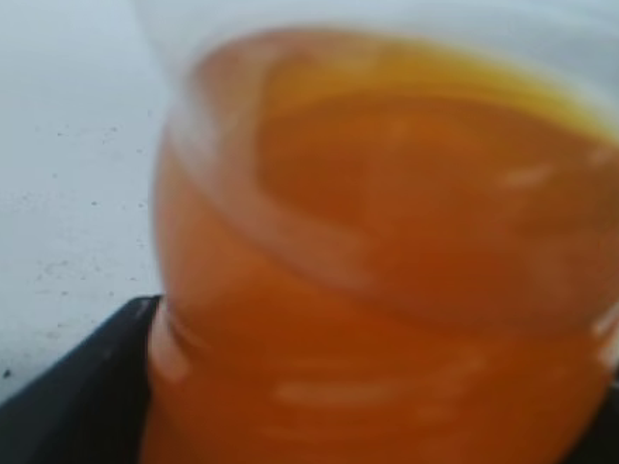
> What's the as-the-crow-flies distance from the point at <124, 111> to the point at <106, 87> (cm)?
1.6 centimetres
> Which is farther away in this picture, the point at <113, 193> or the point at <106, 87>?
The point at <106, 87>
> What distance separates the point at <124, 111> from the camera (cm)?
22.3 centimetres
